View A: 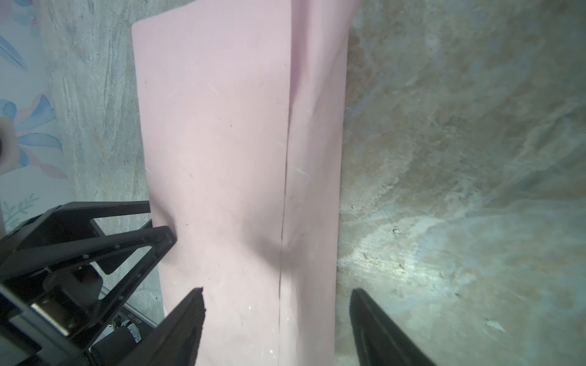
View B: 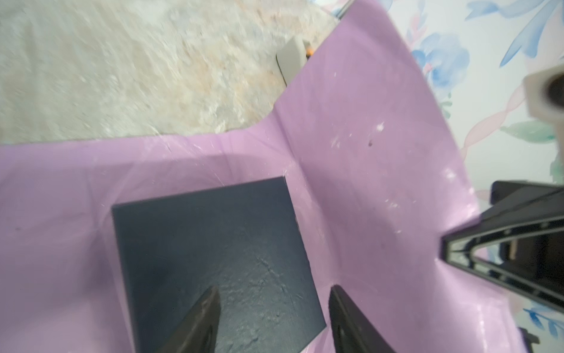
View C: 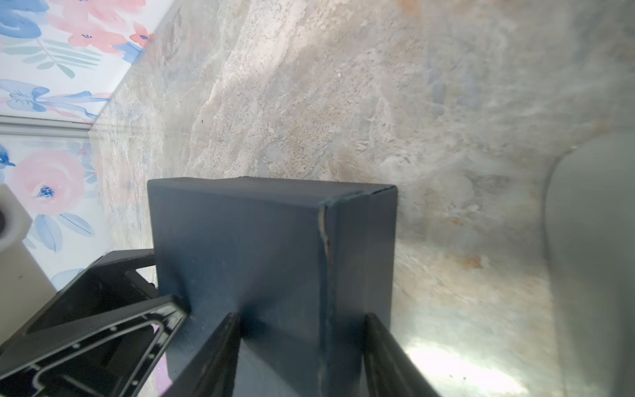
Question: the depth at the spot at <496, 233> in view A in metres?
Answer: 0.123

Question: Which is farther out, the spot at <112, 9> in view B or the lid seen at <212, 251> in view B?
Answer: spot at <112, 9> in view B

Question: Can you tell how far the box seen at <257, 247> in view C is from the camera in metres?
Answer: 0.081

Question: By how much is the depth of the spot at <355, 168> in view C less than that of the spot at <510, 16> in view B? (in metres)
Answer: 0.314

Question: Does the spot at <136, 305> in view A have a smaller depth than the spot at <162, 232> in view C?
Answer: No

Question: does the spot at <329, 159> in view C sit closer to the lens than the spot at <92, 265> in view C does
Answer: Yes

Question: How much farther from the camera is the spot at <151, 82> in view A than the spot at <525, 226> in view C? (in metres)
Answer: 0.052

